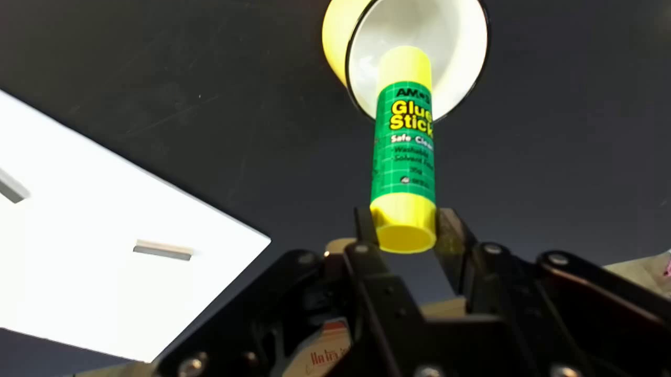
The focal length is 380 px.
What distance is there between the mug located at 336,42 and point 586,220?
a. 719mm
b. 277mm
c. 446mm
c
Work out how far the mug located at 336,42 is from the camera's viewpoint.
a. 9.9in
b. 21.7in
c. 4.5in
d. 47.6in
a
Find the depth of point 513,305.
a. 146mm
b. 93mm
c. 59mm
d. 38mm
b
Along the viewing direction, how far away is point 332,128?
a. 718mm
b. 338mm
b
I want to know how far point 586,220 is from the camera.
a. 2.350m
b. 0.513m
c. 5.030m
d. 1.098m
b
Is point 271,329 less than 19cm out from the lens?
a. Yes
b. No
a
